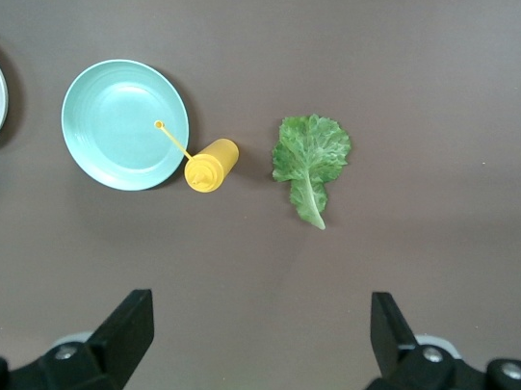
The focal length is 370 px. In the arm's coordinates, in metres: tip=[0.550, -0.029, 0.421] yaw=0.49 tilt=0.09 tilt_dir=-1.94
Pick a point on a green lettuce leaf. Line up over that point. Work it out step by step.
Green lettuce leaf: at (312, 148)
Where the gripper would land: (298, 158)
Error right in the picture ≈ 0.021 m
Error up in the picture ≈ 0.015 m
Picture right, in the arm's axes = (cos(yaw), sin(yaw)) = (cos(0.49), sin(0.49)) = (0.882, 0.471)
Picture up, in the arm's axes = (-sin(yaw), cos(yaw)) = (-0.471, 0.882)
Move = error right × picture right + error up × picture up = 0.021 × (0.882, 0.471) + 0.015 × (-0.471, 0.882) = (0.011, 0.023) m
Target = tip + move = (0.550, -0.029) + (0.011, 0.023) = (0.561, -0.006) m
Distance to move = √(0.011² + 0.023²) = 0.025 m
Lined up before moving (within 0.02 m)? 0.025 ≥ 0.02, so no
